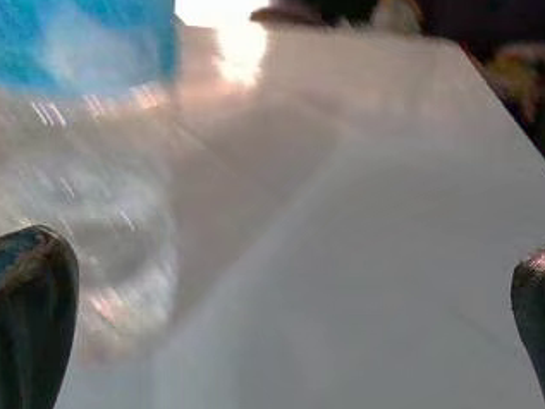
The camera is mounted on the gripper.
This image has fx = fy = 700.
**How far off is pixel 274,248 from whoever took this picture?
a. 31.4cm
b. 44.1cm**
a

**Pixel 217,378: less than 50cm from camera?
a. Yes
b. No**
a

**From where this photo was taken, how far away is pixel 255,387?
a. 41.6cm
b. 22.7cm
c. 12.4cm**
b

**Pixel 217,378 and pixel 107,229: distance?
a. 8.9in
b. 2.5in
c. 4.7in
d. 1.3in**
b

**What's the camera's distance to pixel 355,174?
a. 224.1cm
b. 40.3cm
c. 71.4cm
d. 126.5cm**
b

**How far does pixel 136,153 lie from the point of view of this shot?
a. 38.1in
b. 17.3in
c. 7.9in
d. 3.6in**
c

